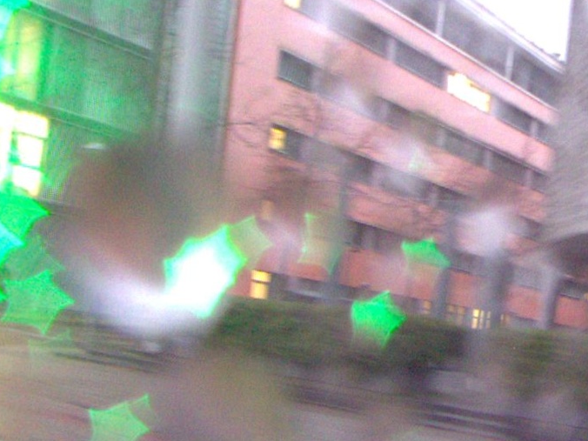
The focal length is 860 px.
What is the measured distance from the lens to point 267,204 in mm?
44902

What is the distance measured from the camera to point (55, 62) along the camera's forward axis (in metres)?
5.92

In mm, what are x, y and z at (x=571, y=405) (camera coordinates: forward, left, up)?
(11241, -3757, -2404)

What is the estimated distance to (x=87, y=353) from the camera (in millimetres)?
20786

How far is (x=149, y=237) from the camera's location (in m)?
39.9

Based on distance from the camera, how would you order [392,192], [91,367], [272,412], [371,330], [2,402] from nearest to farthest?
[2,402]
[272,412]
[371,330]
[91,367]
[392,192]

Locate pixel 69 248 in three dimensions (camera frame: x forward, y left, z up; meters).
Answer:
(37.45, 8.57, -1.23)

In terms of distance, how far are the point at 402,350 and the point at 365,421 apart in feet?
7.63

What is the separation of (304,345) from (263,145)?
1169 inches

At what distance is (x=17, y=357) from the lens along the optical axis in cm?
1828

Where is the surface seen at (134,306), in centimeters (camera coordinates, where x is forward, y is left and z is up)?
(3949, 661, -367)

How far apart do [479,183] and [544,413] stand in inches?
1825

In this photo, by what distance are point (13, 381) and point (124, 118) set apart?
26676 millimetres

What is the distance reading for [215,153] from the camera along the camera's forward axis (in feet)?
139

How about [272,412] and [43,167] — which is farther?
[43,167]

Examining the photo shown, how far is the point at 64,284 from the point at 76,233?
202cm

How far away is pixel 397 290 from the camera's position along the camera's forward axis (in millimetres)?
51245

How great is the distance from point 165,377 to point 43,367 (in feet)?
6.54

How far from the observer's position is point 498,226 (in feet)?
52.7

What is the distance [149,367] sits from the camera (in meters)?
17.4

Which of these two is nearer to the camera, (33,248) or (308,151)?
(33,248)

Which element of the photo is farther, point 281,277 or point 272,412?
point 281,277

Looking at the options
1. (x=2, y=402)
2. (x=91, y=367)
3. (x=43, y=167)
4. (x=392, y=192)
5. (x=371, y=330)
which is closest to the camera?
(x=2, y=402)
